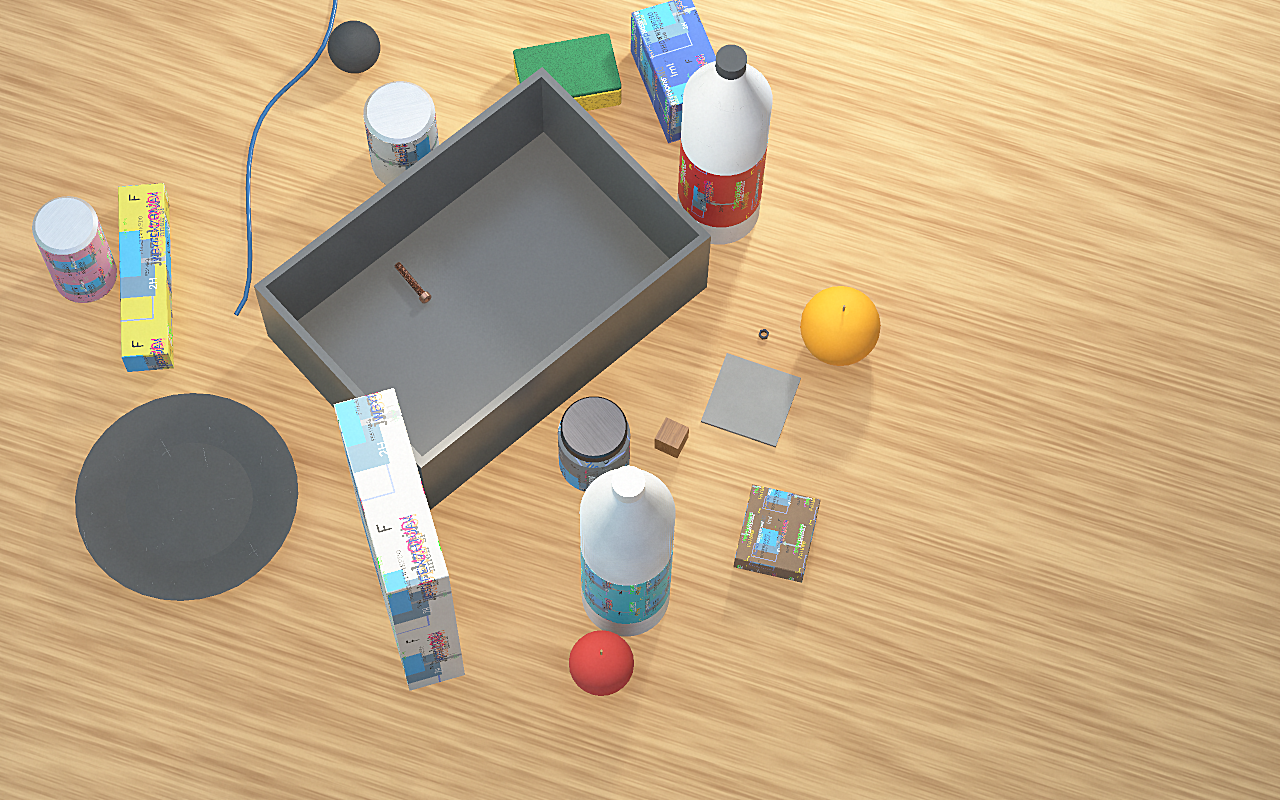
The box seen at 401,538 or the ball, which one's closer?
The box
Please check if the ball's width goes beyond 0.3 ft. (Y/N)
N
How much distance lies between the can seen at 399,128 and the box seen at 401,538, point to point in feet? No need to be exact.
Around 2 ft
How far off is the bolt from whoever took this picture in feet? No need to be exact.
Around 9 ft
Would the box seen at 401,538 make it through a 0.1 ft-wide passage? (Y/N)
N
